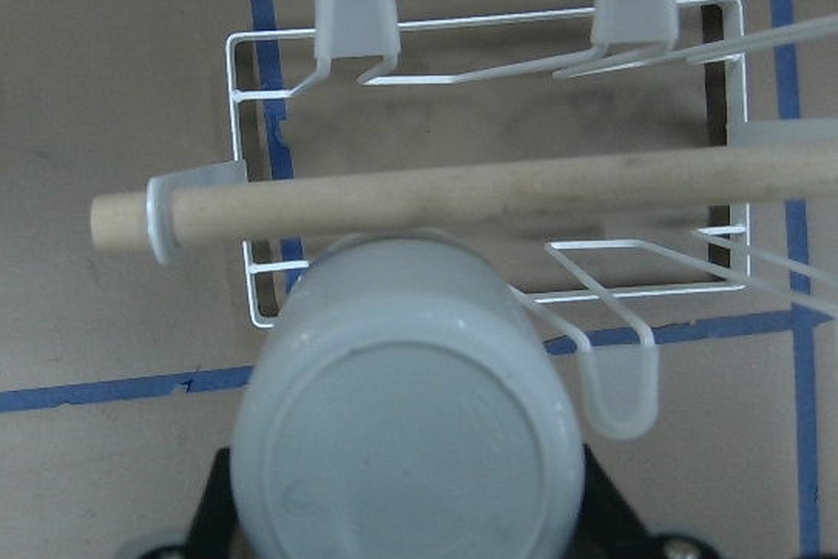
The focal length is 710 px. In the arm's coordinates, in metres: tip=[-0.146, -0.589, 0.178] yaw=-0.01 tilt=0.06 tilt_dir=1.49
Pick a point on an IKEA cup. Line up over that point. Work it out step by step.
IKEA cup: at (406, 423)
Spot straight below the gripper: (401, 484)
Error right in the picture ≈ 0.000 m
Error up in the picture ≈ 0.021 m
Picture right, in the arm's axes = (cos(yaw), sin(yaw)) = (cos(-0.01), sin(-0.01)) = (1.000, -0.010)
Picture up, in the arm's axes = (-sin(yaw), cos(yaw)) = (0.010, 1.000)
Move = error right * picture right + error up * picture up = 0.000 * (1.000, -0.010) + 0.021 * (0.010, 1.000) = (0.000, 0.021) m
New position = tip + move = (-0.146, -0.589) + (0.000, 0.021) = (-0.146, -0.568) m
Distance to move = sqrt(0.000^2 + 0.021^2) = 0.021 m
Lined up before moving (within 0.02 m)? 0.021 >= 0.02, so no
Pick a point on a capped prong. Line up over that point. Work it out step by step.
Capped prong: at (616, 391)
Spot straight below the gripper: (401, 484)
Error right in the picture ≈ 0.057 m
Error up in the picture ≈ 0.014 m
Picture right, in the arm's axes = (cos(yaw), sin(yaw)) = (cos(-0.01), sin(-0.01)) = (1.000, -0.010)
Picture up, in the arm's axes = (-sin(yaw), cos(yaw)) = (0.010, 1.000)
Move = error right * picture right + error up * picture up = 0.057 * (1.000, -0.010) + 0.014 * (0.010, 1.000) = (0.057, 0.013) m
New position = tip + move = (-0.146, -0.589) + (0.057, 0.013) = (-0.089, -0.576) m
Distance to move = sqrt(0.057^2 + 0.013^2) = 0.058 m
Lined up before moving (within 0.02 m)? 0.058 >= 0.02, so no
